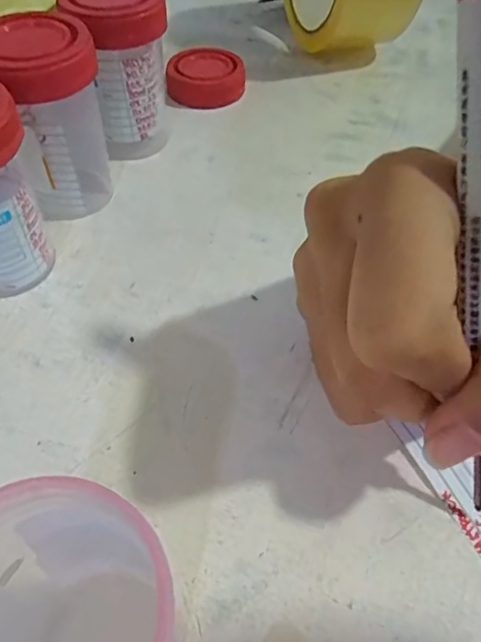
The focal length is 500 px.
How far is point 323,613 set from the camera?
12.9 cm

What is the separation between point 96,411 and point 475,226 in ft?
0.396

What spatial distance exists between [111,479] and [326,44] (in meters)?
0.268

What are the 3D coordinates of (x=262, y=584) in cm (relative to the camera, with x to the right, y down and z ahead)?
(0.6, 6.9, 13.3)

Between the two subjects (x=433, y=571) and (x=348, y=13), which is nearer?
(x=433, y=571)

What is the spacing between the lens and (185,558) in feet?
0.445

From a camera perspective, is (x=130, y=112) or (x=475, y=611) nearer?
(x=475, y=611)

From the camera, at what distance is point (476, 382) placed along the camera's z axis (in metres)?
0.113

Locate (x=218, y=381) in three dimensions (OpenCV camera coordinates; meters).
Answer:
(-0.007, 0.020, 0.169)

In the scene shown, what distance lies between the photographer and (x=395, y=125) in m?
0.266

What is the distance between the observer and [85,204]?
8.34 inches

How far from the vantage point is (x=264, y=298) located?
0.625ft

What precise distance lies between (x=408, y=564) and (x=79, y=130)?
184 mm

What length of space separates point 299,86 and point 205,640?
0.889 ft

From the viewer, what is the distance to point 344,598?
13.1 centimetres

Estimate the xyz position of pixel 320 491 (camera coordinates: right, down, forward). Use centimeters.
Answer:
(2.3, 5.0, 14.8)

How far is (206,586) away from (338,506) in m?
0.042

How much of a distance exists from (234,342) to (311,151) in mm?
120

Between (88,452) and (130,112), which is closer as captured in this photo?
(88,452)

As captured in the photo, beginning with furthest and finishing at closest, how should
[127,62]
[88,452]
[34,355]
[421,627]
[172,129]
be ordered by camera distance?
[172,129]
[127,62]
[34,355]
[88,452]
[421,627]

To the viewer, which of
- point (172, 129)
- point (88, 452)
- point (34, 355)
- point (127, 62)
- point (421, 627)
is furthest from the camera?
point (172, 129)

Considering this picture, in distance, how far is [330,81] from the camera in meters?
0.290

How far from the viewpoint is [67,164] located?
195mm
